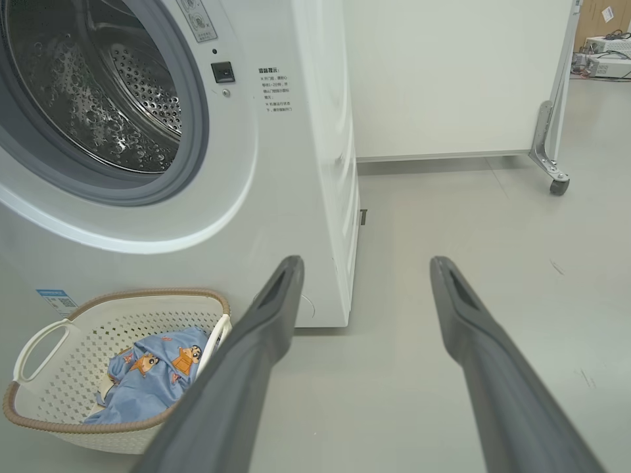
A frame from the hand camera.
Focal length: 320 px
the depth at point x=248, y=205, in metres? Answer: About 0.458 metres from the camera.
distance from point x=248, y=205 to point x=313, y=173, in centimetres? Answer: approx 10.3 centimetres
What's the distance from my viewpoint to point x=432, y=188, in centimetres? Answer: The depth is 103.0 centimetres.
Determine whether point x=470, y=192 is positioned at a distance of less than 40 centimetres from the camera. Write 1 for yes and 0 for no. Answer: 0
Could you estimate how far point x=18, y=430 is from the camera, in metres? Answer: It's roughly 0.567 metres from the lens.
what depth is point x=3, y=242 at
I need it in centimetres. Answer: It's roughly 56.3 centimetres from the lens.
